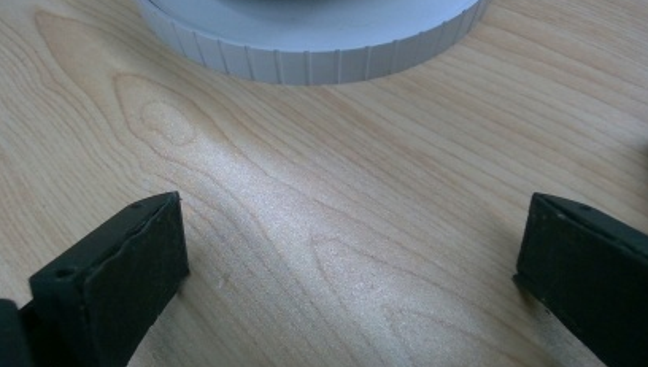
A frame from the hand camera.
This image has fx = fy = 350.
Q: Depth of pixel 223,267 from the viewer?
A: 0.097 m
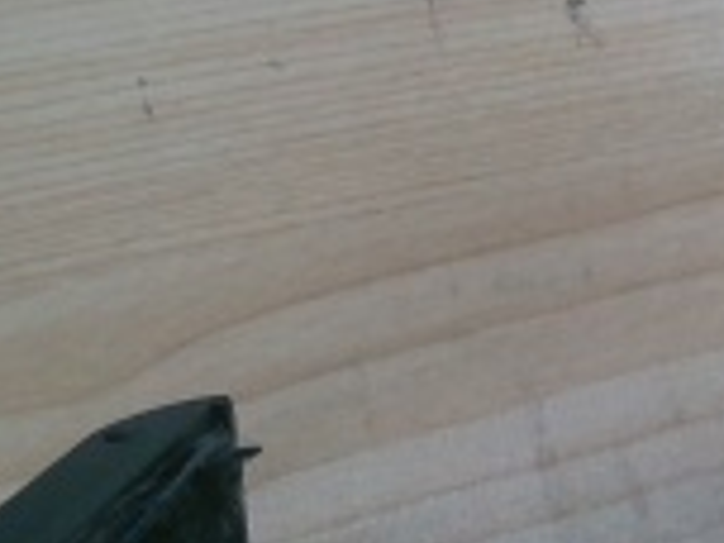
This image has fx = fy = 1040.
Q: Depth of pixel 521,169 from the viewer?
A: 0.137 m
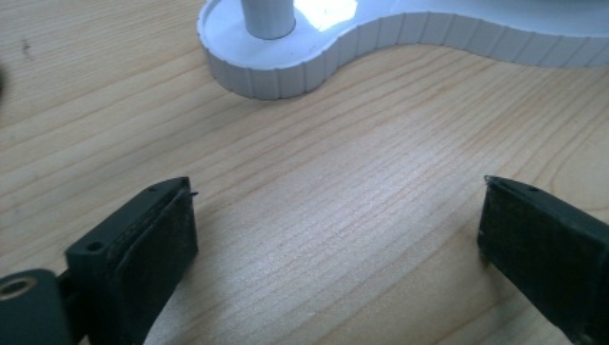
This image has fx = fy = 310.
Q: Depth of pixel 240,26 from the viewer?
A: 0.123 m
